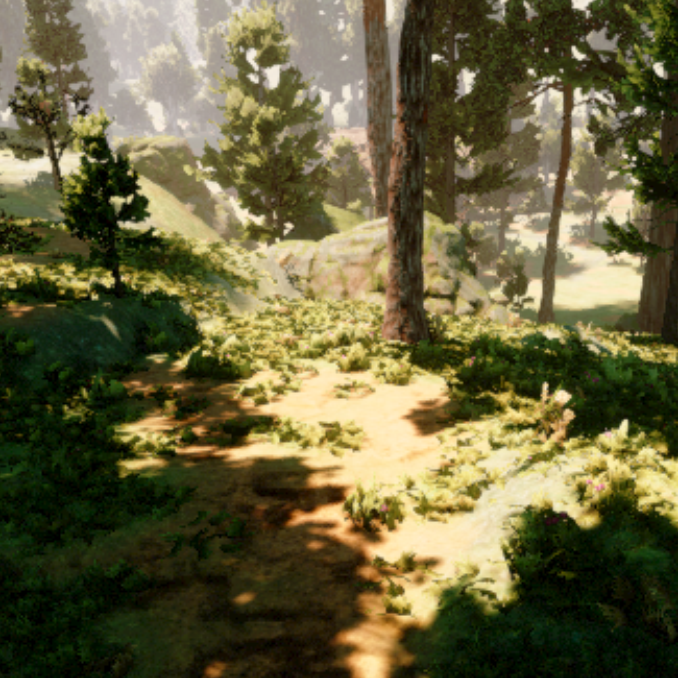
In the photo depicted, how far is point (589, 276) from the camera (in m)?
65.5

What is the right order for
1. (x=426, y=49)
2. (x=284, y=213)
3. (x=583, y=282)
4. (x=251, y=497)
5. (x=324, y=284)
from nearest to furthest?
(x=251, y=497) → (x=426, y=49) → (x=324, y=284) → (x=284, y=213) → (x=583, y=282)

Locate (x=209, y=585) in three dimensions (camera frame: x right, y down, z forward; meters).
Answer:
(-1.16, 2.25, 6.09)

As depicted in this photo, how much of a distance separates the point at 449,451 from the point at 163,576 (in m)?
3.84

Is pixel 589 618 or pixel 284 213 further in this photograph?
pixel 284 213

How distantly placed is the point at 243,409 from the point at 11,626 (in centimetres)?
523

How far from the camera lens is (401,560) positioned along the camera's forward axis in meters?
6.12

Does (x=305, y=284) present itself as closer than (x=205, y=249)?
No

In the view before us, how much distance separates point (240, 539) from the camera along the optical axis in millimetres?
6828

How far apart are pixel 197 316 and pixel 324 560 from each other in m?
10.6

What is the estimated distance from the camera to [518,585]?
530 cm

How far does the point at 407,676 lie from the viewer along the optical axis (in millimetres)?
4888

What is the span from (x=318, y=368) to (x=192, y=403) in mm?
2809

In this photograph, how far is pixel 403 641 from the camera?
17.2 ft

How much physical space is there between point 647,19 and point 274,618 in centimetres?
1929

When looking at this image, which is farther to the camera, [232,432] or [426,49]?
[426,49]

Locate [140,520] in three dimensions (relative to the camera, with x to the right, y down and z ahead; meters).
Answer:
(-2.10, 1.95, 7.23)

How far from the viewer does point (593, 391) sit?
10.6 m

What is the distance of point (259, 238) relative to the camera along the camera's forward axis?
3364 centimetres

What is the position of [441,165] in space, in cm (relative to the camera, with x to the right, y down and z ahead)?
(689, -1143, 4423)

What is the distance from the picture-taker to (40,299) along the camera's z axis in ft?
44.7

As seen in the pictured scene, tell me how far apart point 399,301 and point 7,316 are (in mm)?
7641

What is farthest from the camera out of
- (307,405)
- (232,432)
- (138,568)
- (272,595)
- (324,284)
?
(324,284)
